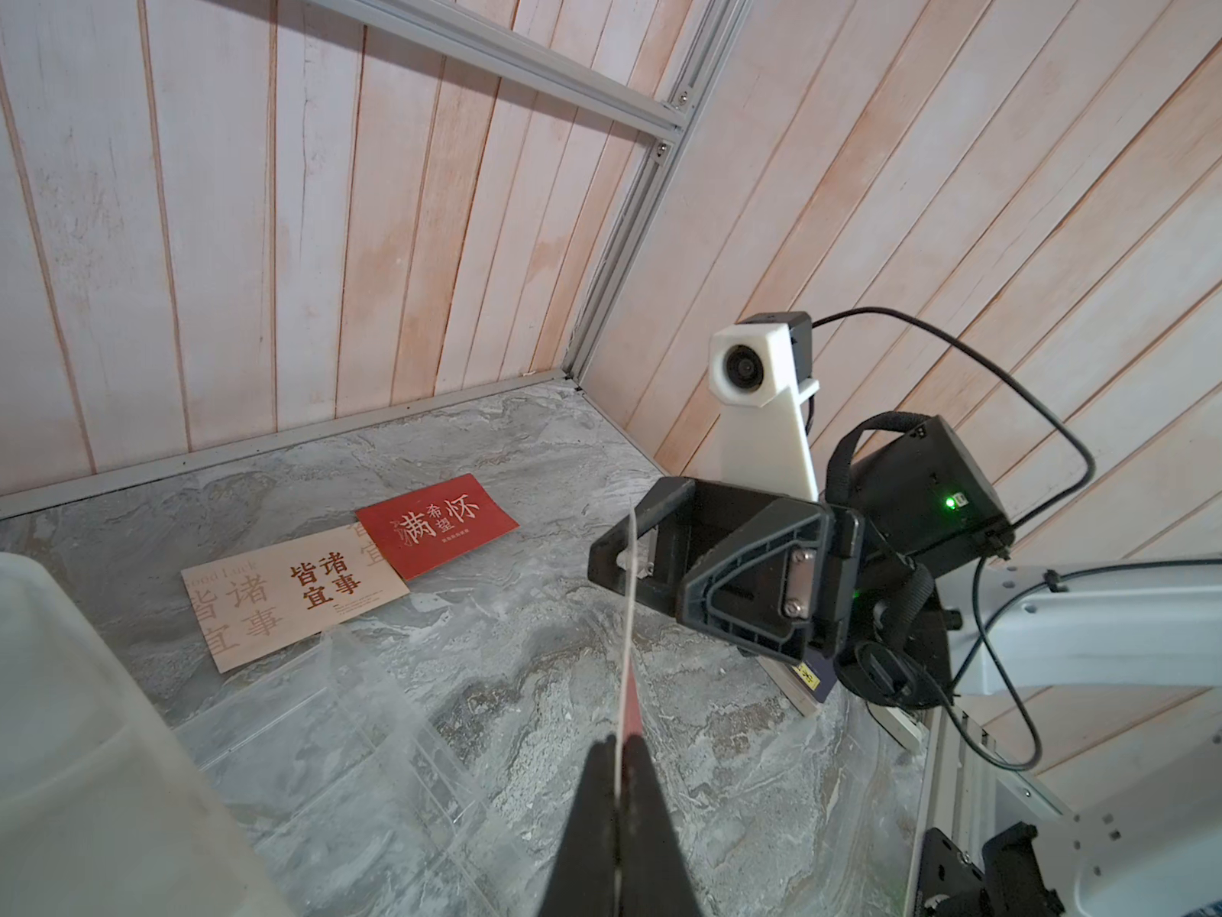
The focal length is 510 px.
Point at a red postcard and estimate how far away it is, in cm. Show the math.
Position in the image: (440, 520)
Edges: (378, 547), (487, 495)
Span in pixels = √((487 - 378)² + (547 - 495)²) = 121 px
Real span ≈ 12.5 cm
Distance from the camera = focal length · real span / span in pixels = 510 · 12.5 / 121 = 52.7 cm
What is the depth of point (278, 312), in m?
0.472
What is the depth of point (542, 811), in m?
0.391
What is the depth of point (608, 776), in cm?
8.2
